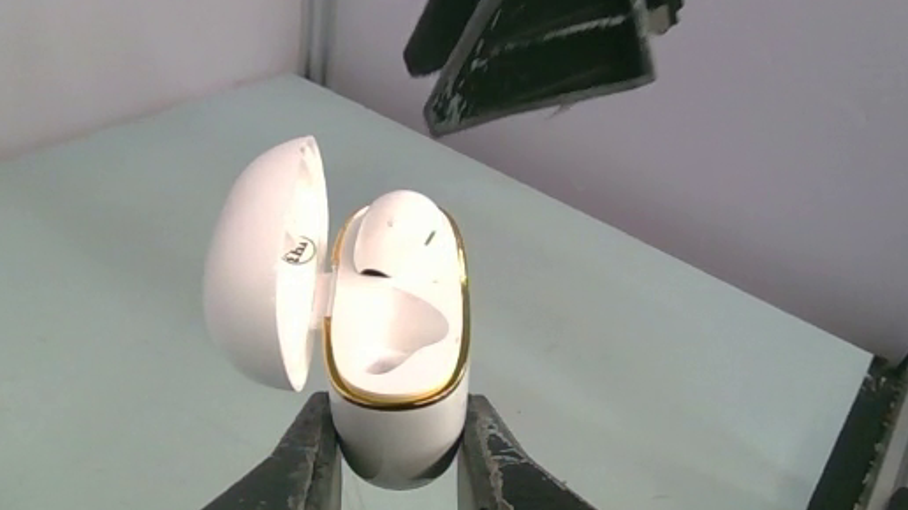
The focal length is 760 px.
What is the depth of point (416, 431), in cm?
11.5
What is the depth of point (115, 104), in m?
0.769
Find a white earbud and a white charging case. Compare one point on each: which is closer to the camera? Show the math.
White earbud: pixel (402, 225), depth ≈ 13.2 cm
White charging case: pixel (287, 292), depth ≈ 11.0 cm
Depths: 11.0 < 13.2
Closer to the camera: white charging case
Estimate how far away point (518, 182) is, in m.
0.852
